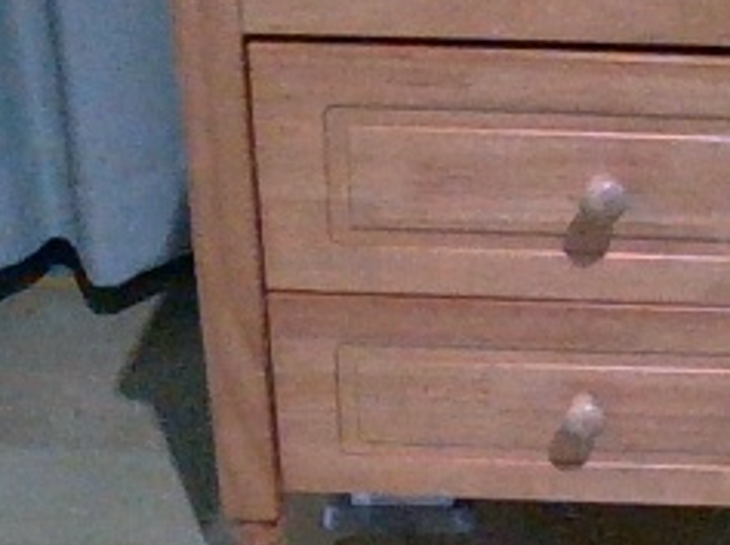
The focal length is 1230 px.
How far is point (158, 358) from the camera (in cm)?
109.3
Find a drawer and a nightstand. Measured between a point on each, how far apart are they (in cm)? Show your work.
Drawer: pixel (420, 170), depth ~ 63.7 cm
Nightstand: pixel (614, 93), depth ~ 61.4 cm
Offset across the image ~ 10.4 cm
Depth offset = 63.7 - 61.4 = 2.3 cm
Straight-line distance = sqrt(offset across the image**2 + depth offset**2) = sqrt(10.4**2 + 2.3**2) = 10.7 cm
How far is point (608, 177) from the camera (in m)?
0.64
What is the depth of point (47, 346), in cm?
110.3
